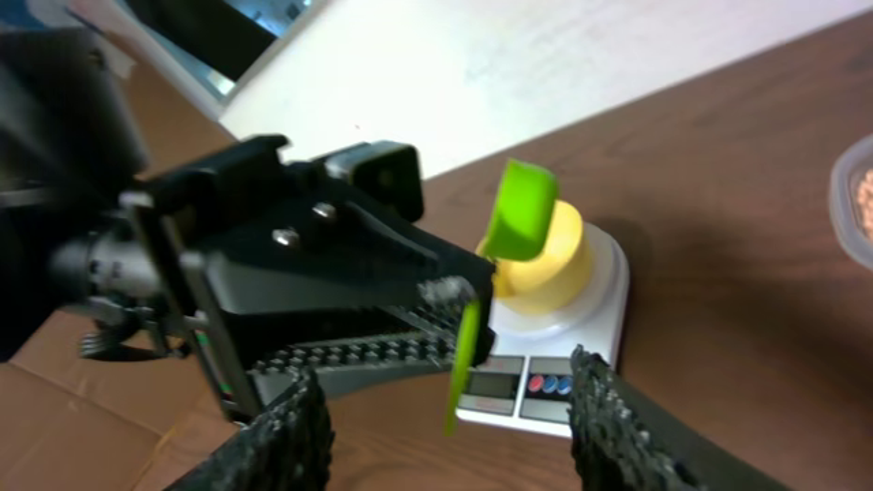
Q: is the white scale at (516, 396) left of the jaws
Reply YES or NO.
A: NO.
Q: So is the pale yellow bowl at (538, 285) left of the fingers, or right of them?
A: Right.
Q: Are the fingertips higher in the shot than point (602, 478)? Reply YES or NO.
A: YES.
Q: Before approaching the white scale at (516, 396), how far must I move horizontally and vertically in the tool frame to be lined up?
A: Right by 7.4 centimetres, down by 21.8 centimetres.
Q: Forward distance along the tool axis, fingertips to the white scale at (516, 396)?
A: About 23.2 centimetres.
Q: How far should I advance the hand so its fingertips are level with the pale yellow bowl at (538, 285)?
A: About 25.6 centimetres.
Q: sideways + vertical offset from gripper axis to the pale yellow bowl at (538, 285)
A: Right by 8.8 centimetres, down by 11.8 centimetres.
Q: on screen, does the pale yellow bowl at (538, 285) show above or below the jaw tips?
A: Above.
